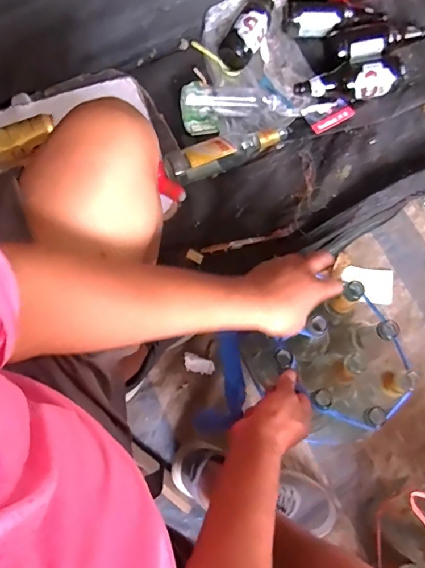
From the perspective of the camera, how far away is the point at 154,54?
1011 millimetres

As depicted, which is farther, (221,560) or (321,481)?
(321,481)

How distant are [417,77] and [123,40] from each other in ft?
2.109

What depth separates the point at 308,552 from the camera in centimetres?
48.1

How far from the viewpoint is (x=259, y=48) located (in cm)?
98.8

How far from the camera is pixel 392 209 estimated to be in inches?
36.15

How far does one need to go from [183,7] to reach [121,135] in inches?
27.37

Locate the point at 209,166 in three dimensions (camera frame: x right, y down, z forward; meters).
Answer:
(-0.006, -0.237, 0.915)

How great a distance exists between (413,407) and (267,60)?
0.781m

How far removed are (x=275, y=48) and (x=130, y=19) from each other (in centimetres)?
31.7

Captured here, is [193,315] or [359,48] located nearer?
[193,315]

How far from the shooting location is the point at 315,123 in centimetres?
97.5

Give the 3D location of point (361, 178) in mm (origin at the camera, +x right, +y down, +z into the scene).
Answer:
(307, -216, 931)

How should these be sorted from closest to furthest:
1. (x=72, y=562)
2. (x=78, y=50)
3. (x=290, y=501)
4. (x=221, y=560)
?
(x=72, y=562), (x=221, y=560), (x=290, y=501), (x=78, y=50)

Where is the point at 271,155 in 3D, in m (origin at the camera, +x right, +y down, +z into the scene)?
(0.125, -0.273, 0.960)

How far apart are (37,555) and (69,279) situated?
0.641 ft

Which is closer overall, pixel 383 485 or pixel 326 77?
pixel 383 485

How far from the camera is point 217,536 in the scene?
420mm

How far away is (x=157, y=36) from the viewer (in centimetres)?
98.5

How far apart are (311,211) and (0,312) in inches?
28.52

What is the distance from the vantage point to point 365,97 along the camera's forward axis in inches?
37.72

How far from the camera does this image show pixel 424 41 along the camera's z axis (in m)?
1.010

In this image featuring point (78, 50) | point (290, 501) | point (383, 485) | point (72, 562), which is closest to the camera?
point (72, 562)
